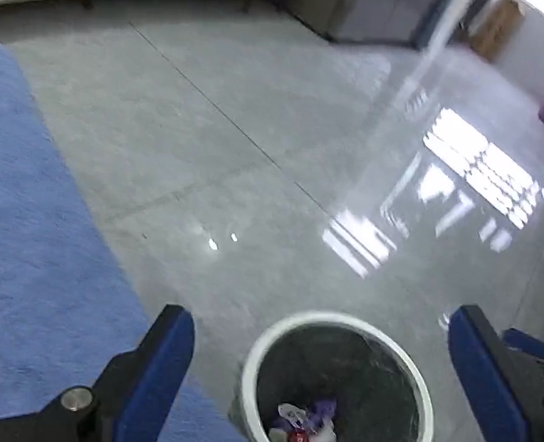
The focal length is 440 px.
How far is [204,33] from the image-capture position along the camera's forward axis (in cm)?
163.2

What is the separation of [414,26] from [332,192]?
5.992 ft

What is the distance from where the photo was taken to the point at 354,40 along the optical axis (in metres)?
2.149

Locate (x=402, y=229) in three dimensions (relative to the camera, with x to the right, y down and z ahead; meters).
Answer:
(0.370, 0.026, 1.204)

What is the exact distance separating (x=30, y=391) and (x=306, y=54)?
189.3 centimetres

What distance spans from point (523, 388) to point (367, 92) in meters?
1.874

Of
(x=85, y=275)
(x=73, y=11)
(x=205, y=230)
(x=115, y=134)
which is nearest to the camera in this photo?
(x=85, y=275)

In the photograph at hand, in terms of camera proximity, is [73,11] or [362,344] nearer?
[362,344]

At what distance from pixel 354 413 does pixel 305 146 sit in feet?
2.867

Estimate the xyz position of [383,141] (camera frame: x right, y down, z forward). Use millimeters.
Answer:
(405, -288, 1540)

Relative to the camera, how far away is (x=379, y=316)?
0.948 metres

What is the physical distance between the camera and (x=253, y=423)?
1.385ft

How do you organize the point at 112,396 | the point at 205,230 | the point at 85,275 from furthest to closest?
the point at 205,230 > the point at 85,275 > the point at 112,396

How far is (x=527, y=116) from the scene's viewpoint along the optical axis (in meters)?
2.821

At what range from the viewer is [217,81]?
1404mm

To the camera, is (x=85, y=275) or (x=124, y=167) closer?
(x=85, y=275)

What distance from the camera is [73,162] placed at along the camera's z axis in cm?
92.7

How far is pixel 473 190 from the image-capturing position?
155.9 cm

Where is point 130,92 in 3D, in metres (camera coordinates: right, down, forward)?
(-0.419, -0.367, 1.189)

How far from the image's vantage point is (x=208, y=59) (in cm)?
148.6

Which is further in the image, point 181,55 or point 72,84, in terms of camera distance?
point 181,55

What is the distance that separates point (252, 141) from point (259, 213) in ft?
0.946

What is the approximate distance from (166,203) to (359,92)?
1.148 meters
